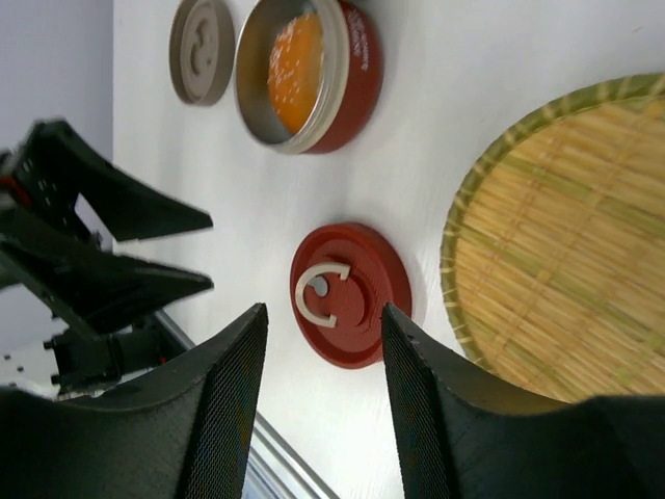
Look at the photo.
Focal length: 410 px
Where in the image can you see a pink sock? I don't see any pink sock in this image.
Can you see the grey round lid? Yes.
